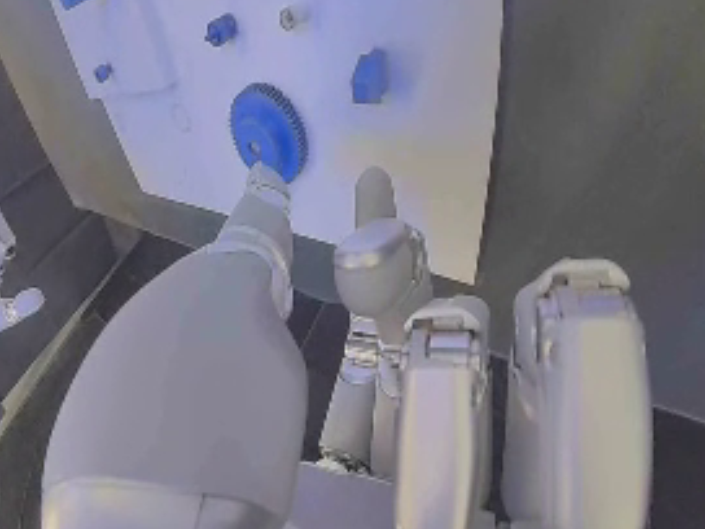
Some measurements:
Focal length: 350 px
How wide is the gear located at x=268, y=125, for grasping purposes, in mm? roughly 57 millimetres
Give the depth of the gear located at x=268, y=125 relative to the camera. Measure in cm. I'd say 21.3 centimetres.
